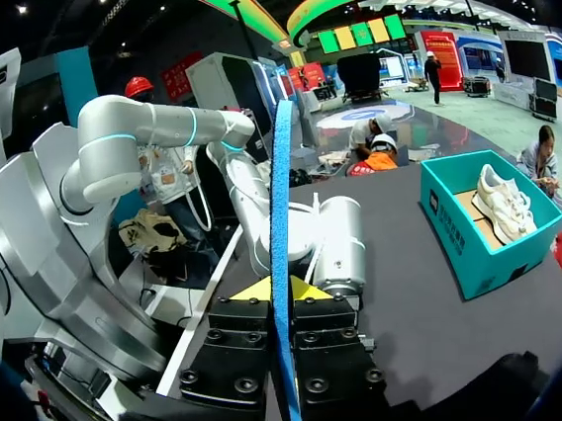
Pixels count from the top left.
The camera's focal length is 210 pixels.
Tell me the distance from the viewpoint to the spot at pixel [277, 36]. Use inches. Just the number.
224.1
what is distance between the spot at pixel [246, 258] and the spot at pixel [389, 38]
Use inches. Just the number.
337.7
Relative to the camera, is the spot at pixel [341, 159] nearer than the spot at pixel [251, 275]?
No.
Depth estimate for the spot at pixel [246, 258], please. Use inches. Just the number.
25.1
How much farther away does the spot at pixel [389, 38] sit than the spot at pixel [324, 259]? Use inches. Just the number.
176.3
